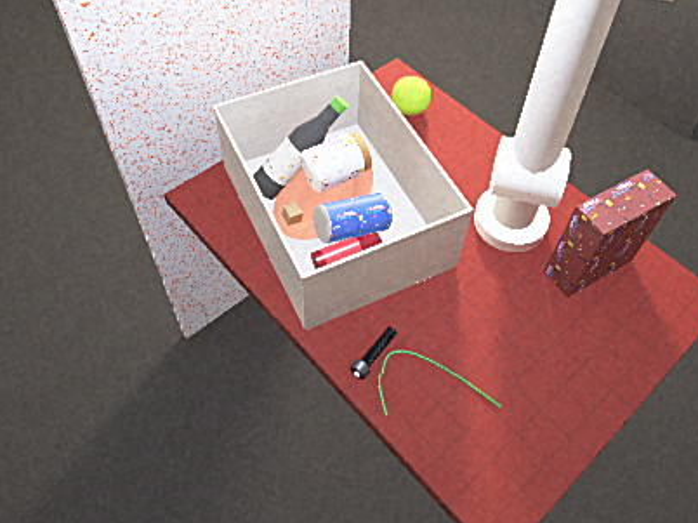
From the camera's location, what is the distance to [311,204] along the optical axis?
121.7cm

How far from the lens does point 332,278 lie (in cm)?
100.9

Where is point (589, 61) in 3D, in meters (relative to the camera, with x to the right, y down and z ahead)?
(0.342, -0.284, 0.898)

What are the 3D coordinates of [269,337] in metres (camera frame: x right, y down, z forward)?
(-0.248, 0.238, 2.083)

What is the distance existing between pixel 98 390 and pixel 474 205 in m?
1.316

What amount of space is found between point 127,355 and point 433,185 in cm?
129.7

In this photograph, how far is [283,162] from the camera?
118.2cm

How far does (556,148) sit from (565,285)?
257mm

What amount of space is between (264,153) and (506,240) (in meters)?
0.510

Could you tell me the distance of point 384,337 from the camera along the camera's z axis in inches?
42.51

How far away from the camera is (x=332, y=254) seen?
113.8cm

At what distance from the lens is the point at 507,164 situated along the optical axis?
106.7 cm

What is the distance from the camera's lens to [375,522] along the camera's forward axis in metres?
1.802

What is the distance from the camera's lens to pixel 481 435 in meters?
1.021

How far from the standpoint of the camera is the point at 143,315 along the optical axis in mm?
2116

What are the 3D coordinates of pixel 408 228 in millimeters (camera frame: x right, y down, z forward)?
(114, -63, 1225)
